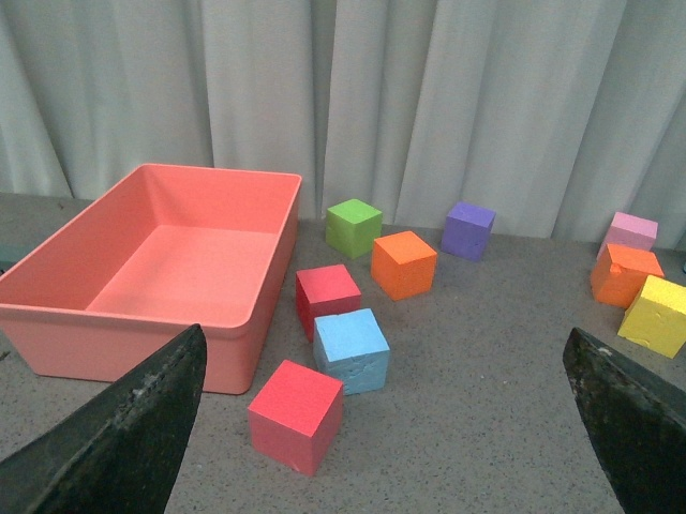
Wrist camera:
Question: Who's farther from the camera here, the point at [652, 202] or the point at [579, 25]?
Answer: The point at [652, 202] sits farther back.

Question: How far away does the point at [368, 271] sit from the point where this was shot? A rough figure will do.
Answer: Maybe 61 cm.

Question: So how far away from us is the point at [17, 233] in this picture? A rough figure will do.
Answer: I'd say 65 cm.

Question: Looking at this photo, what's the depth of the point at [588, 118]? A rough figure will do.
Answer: I'd say 63 cm.

